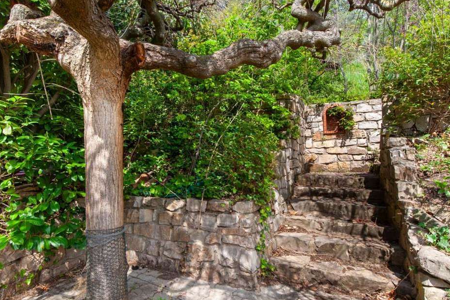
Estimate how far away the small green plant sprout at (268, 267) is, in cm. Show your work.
Endpoints: (266, 258), (266, 277)
Physical size ~ 21.0 cm
Size in pixels = 277 - 258 = 19 px
Focal length ~ 250 px
Distance from the camera = focal length * physical size / size in pixels = 250 * 21.0 / 19 = 276.3 cm
